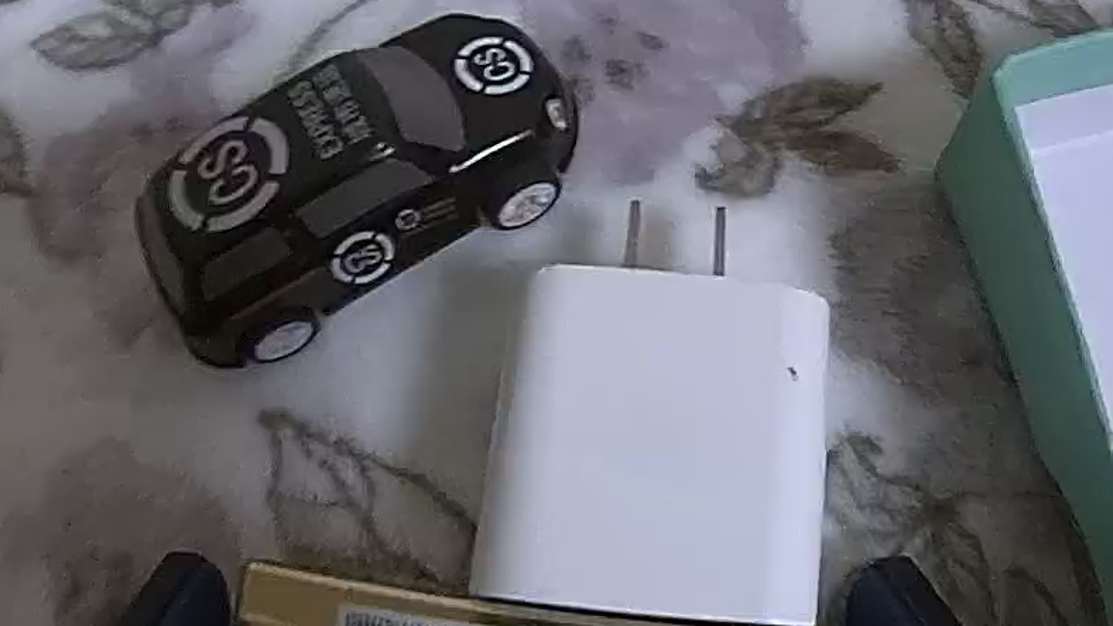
Q: Counting pixel rows from the top of the image, which of the black toy car or the white charger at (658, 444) has the higher row index?
A: The white charger.
Q: For someone behind the camera facing the same way, is the black toy car on their left-hand side?
A: Yes.
Q: If someone meant to list the white charger and the black toy car from left to right but mistakenly went right to left, which would they name first, the white charger or the black toy car?
A: The white charger.
